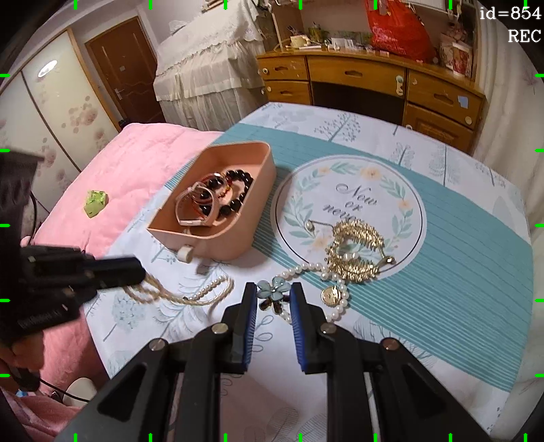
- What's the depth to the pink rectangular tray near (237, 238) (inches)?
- roughly 8.7 inches
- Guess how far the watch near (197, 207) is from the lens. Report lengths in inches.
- roughly 11.6 inches
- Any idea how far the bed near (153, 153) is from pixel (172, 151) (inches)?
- roughly 6.1 inches
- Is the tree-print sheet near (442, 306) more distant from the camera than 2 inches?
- yes
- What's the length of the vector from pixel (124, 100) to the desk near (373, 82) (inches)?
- roughly 127.0 inches
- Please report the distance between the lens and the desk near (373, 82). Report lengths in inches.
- roughly 25.5 inches
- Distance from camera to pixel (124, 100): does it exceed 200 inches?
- no
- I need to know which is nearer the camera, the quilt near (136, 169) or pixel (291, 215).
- pixel (291, 215)
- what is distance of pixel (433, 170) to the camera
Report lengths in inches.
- roughly 9.8 inches
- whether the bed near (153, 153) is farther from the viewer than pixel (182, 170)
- yes
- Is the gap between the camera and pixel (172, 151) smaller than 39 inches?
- yes
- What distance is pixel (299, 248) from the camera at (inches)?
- roughly 9.1 inches
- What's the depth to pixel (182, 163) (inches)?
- roughly 25.5 inches
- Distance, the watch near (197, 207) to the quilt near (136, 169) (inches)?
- roughly 28.4 inches
